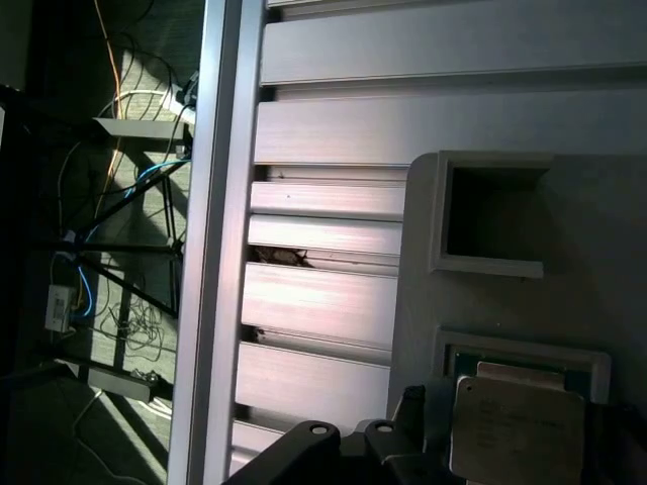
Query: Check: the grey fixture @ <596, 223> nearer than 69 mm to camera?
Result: Nope
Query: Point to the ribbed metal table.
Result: <324, 304>
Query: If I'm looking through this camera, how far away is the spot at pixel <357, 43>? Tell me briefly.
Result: It's 168 mm away.
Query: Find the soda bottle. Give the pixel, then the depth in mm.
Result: I can't answer that: there isn't a soda bottle in the photo.
